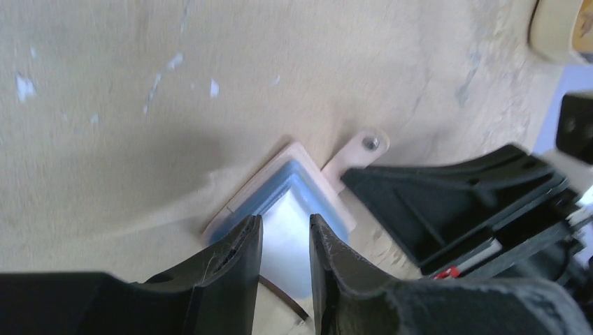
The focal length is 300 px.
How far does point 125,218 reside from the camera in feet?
0.468

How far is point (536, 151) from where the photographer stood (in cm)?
55.9

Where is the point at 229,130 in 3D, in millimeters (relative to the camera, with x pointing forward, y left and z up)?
(161, 39, 21)

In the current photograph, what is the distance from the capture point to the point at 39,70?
10.7cm

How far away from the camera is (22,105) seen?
0.108m

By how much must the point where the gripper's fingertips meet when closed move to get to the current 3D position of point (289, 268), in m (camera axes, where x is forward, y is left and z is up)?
(0.059, 0.001, -0.043)

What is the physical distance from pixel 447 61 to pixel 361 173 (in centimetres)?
15.4

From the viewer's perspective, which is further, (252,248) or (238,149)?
(238,149)

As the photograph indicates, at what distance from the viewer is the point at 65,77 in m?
0.112

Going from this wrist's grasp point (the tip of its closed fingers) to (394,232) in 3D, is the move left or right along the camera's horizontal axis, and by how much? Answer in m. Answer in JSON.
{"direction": "right", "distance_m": 0.072}

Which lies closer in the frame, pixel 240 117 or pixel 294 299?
pixel 240 117

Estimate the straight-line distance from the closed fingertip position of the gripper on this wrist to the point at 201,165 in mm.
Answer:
53

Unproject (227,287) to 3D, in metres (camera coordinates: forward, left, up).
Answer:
(0.075, 0.018, -0.029)

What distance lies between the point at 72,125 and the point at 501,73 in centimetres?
41.8

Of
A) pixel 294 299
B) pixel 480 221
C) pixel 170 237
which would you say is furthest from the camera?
pixel 294 299

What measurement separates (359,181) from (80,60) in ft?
0.535

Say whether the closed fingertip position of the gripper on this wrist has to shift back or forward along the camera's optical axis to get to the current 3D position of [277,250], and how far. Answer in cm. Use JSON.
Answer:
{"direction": "forward", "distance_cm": 4.5}

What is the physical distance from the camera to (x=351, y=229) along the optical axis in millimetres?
258

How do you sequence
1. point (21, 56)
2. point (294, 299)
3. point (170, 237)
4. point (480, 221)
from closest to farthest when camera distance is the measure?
1. point (21, 56)
2. point (170, 237)
3. point (480, 221)
4. point (294, 299)

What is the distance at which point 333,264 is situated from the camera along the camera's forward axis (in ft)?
0.274

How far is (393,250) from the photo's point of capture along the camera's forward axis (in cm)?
33.0

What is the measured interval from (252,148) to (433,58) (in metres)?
0.186

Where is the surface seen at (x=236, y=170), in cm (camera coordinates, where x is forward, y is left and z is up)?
(17.2, 3.7, 0.0)

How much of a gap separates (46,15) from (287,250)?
0.163 meters

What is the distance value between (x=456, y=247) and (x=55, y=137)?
0.710ft

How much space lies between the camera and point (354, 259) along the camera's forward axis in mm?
88

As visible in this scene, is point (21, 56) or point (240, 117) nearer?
point (21, 56)
